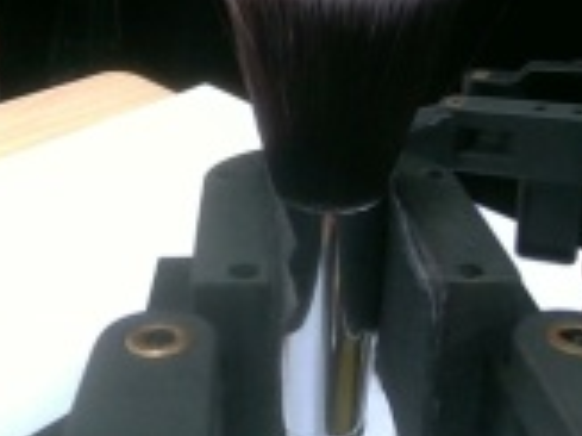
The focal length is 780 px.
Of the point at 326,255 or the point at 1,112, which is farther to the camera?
the point at 1,112

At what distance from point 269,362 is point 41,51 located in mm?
1524

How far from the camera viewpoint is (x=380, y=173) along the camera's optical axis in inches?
3.43

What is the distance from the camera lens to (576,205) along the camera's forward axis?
0.729 ft

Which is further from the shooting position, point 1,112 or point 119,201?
point 1,112

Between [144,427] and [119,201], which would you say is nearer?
[144,427]

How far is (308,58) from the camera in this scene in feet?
0.261

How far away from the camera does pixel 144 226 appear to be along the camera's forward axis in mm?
464

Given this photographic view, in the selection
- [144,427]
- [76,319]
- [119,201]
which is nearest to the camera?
[144,427]

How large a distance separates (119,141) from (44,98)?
0.423 feet

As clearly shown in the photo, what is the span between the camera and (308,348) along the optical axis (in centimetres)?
9.5

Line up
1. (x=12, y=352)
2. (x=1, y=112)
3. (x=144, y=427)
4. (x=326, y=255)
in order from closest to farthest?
1. (x=144, y=427)
2. (x=326, y=255)
3. (x=12, y=352)
4. (x=1, y=112)

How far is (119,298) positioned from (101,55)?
4.210ft

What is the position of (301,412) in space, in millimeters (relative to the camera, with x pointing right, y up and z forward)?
(1, -24, 100)

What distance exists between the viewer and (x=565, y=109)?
21.2cm

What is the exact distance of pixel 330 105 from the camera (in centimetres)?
8.2

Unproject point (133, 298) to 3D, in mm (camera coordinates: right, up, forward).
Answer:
(-83, -42, 405)

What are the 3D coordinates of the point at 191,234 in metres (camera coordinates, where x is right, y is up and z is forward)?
(-0.061, -0.009, 0.464)

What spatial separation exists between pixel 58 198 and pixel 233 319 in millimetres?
420

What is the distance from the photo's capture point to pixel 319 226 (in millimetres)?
88

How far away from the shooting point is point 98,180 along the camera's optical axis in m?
0.499

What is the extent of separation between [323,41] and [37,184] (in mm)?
434
